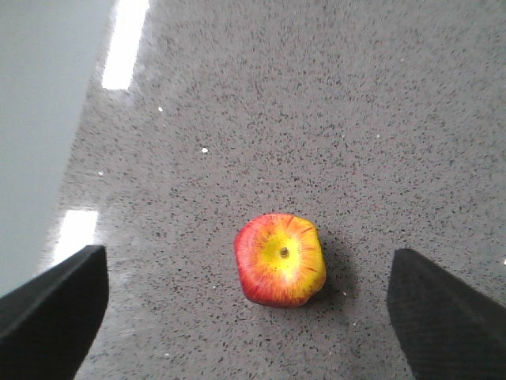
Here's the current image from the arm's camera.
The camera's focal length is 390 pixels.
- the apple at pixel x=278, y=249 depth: 0.273 metres.
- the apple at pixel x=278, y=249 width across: 0.058 metres.
